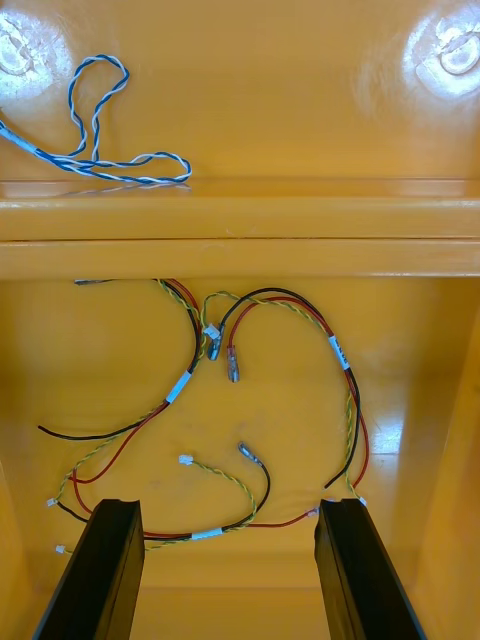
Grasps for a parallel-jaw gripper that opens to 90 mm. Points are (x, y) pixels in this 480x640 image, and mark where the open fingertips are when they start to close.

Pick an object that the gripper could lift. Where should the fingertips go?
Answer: [[210, 367], [215, 309]]

